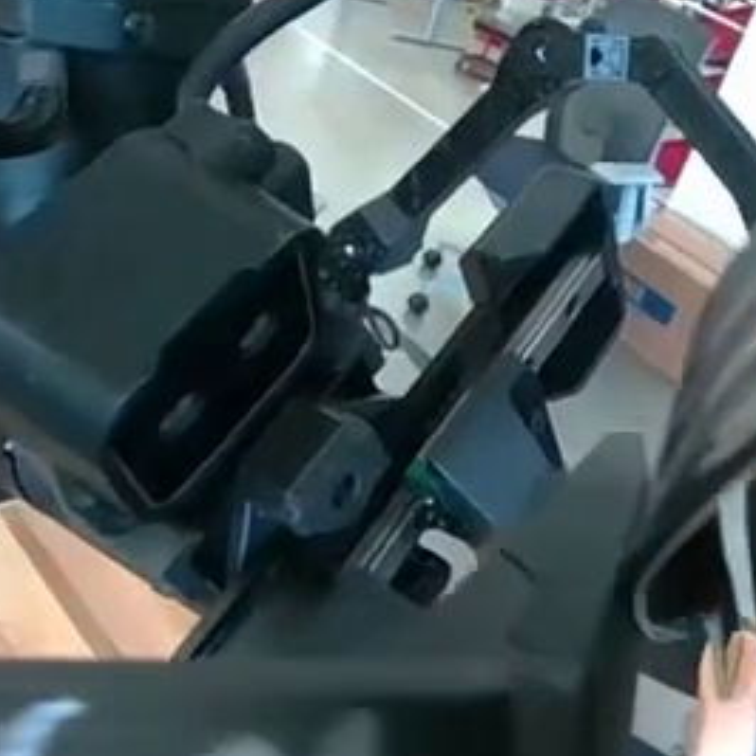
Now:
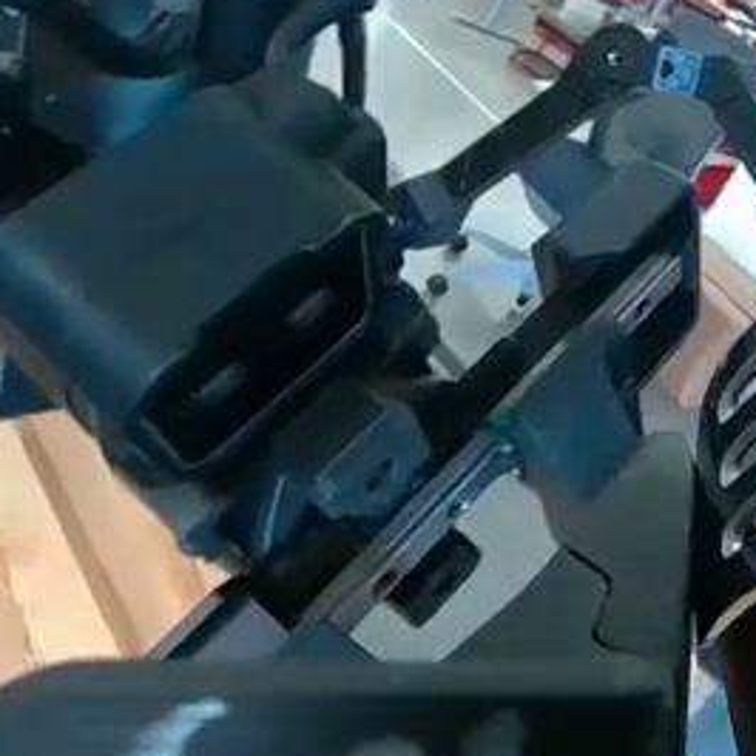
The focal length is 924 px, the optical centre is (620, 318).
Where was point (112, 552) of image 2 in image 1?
[118, 625]
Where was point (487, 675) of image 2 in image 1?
on the gripper
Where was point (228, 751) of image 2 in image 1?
on the gripper
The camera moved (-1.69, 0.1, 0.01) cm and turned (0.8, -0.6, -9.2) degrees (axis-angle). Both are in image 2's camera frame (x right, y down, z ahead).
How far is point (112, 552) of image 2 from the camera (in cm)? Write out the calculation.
Match in image 1: (118, 625)
Lens distortion: small
Corrected for the turn = (118, 625) rotated by (-0.8, 0.6, 9.2) degrees = (85, 554)
Disparity in x = 85 - 112 = -27 px
Pixels from centre = 85 - 620 = -535 px
Depth = (focal length * move right - pixels from centre * move ahead) / disparity = (924 * (-1.69) - (-535) * 0.01) / (-27) = (-1561.56 - (-5.35)) / (-27) = -1556.21 / (-27) = 57.6 cm
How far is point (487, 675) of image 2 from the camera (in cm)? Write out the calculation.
Match in image 1: it moves with the camera, so can't triangulate
Depth by eye ~ 3.5 cm
